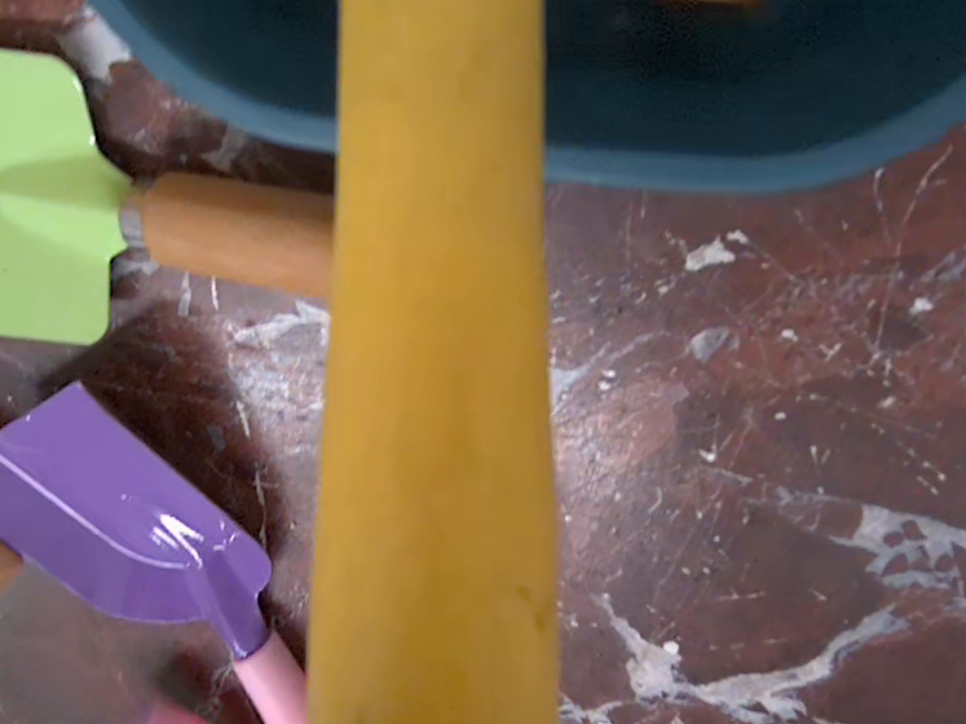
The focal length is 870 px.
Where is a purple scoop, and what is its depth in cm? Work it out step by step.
Position in the image: (66, 485)
Opposite edges: (0, 429), (254, 654)
Size in the image = √((254 - 0)² + (654 - 429)²) = 339 px
Physical size ≈ 10.1 cm
Distance from the camera = focal length × physical size / size in the image = 870 × 10.1 / 339 = 25.9 cm
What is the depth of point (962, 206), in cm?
19.9
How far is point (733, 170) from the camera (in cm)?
13.8
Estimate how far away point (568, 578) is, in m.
0.26
